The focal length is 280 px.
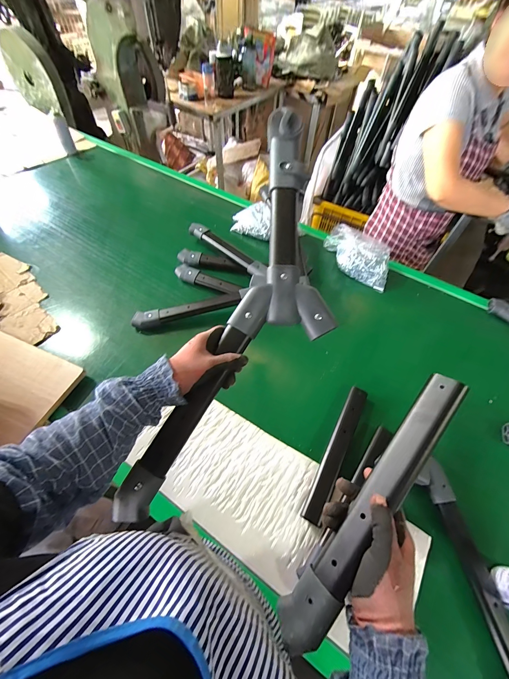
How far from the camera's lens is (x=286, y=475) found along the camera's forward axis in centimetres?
62.5

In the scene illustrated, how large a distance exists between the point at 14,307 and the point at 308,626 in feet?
3.420

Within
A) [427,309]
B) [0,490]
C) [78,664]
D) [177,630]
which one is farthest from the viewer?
[427,309]

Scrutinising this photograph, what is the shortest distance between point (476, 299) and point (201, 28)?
100.94 inches

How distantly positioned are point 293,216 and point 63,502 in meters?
0.542

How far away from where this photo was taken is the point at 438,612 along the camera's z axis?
512mm

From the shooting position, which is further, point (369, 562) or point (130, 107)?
point (130, 107)

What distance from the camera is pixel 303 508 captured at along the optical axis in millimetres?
589

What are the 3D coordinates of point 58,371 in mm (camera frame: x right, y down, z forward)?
(-491, 81, 708)

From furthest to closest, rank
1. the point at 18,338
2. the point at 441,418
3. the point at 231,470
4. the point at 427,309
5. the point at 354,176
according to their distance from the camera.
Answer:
the point at 354,176 > the point at 427,309 > the point at 18,338 > the point at 231,470 > the point at 441,418

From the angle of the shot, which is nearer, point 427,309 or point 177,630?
point 177,630

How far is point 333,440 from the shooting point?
2.150ft

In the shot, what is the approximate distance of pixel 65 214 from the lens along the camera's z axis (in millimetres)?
1179

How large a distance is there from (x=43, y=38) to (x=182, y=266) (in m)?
2.079

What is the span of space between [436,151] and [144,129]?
5.550 feet

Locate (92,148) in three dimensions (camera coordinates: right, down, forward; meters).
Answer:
(-0.899, -1.063, 1.570)

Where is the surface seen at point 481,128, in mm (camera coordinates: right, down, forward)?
(684, -634, 850)

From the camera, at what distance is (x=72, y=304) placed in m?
0.886

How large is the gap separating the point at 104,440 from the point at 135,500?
110 millimetres

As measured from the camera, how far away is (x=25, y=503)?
0.293 m

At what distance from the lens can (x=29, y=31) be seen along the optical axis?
1.646 m

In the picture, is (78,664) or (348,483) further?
(348,483)

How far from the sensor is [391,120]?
133.4 cm
